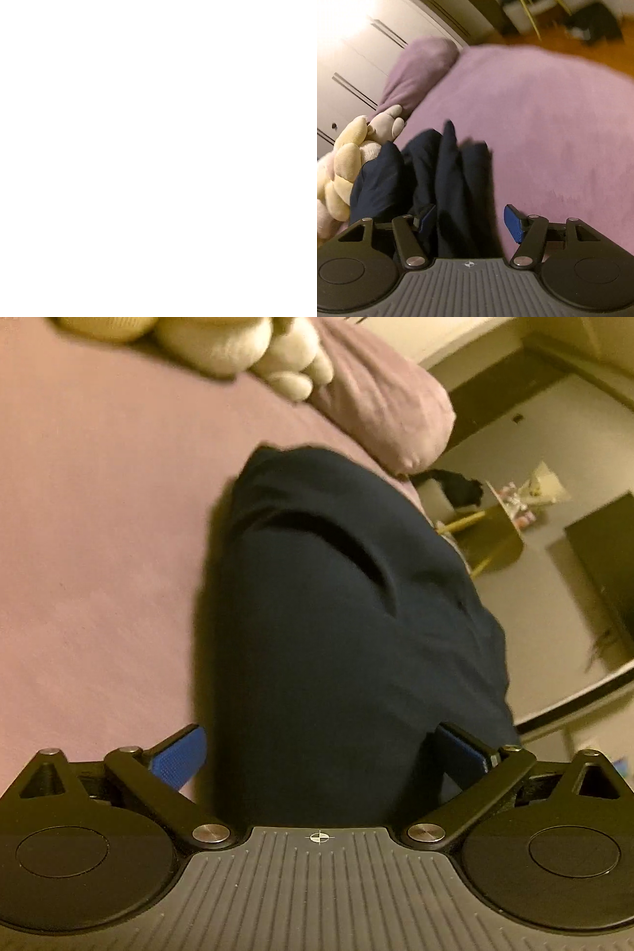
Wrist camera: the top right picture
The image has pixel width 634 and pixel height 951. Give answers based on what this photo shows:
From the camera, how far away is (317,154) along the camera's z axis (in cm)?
200.2

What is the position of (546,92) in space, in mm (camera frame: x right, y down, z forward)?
(101, -93, 233)

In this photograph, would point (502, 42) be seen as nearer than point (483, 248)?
No

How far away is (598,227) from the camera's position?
10.4 centimetres

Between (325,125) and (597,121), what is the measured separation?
2798mm

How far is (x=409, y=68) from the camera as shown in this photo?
2.341ft

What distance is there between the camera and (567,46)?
115.1cm

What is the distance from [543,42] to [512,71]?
5.159 ft

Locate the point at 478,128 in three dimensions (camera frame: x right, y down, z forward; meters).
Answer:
(0.005, -0.051, 0.306)

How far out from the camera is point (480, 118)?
0.321 metres

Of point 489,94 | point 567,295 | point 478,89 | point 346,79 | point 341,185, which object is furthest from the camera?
point 346,79

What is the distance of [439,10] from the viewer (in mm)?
2559

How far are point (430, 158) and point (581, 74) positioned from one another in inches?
9.33

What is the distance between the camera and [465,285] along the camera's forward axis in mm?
44

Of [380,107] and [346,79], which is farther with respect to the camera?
[346,79]

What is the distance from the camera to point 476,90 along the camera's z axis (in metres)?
0.405

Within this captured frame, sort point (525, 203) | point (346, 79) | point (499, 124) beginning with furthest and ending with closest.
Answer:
point (346, 79)
point (499, 124)
point (525, 203)

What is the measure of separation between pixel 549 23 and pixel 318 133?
323.0 cm

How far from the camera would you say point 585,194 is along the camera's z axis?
0.125m

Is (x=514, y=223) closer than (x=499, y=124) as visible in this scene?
Yes

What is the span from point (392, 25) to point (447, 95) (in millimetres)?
1836

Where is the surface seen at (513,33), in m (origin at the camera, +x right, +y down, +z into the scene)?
(0.538, -1.726, 2.043)

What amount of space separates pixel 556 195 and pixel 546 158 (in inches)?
1.70
